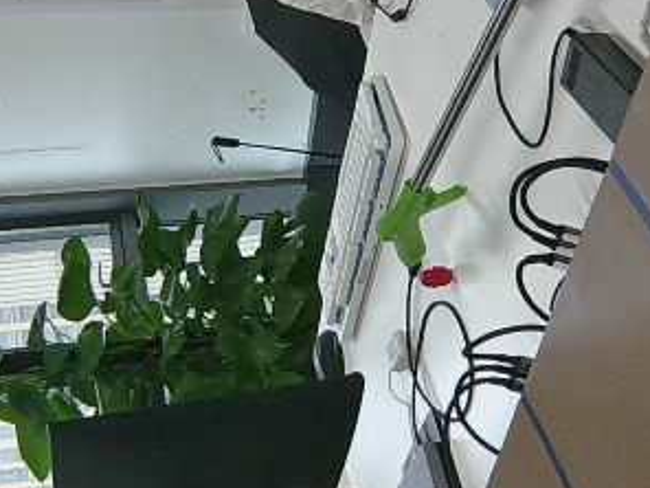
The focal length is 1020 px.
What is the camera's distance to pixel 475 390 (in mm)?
1099

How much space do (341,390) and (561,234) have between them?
329 millimetres

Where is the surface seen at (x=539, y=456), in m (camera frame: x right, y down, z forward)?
(0.169, 0.167, 0.817)

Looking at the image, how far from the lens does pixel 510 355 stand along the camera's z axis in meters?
0.966

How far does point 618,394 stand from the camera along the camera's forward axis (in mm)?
692

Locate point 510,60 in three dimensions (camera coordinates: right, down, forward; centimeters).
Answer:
(17.6, -17.4, 96.3)

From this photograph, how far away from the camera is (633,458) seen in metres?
0.681

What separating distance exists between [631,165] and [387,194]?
2.293 ft

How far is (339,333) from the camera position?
1.611 meters

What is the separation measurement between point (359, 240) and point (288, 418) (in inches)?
16.31

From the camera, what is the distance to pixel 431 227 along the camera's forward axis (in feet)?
3.964

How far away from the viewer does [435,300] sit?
3.958 ft

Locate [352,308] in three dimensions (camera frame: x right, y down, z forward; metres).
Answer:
(0.040, 0.095, 1.514)

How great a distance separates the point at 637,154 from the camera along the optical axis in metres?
0.639

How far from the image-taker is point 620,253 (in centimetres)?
67.1
